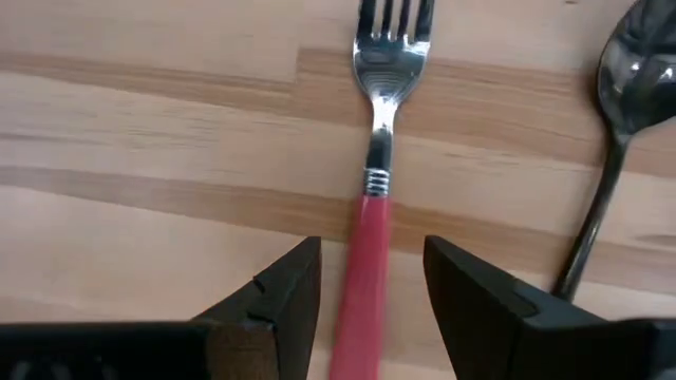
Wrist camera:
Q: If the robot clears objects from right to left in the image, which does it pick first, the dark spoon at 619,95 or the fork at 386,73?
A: the dark spoon
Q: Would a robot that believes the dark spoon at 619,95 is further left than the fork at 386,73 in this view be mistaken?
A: yes
